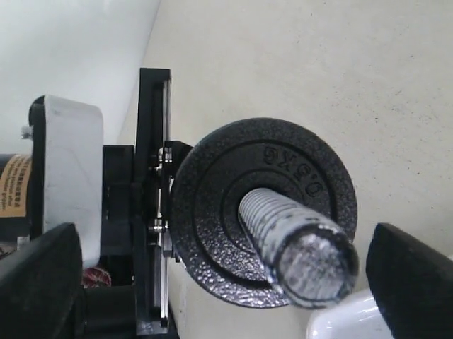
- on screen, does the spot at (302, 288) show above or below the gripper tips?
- Below
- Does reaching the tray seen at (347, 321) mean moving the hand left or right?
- Right
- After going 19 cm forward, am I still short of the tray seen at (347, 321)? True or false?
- False
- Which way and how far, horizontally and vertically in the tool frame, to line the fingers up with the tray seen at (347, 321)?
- Right by 9.7 cm, then down by 14.7 cm
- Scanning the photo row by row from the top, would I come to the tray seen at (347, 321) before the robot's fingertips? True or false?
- False
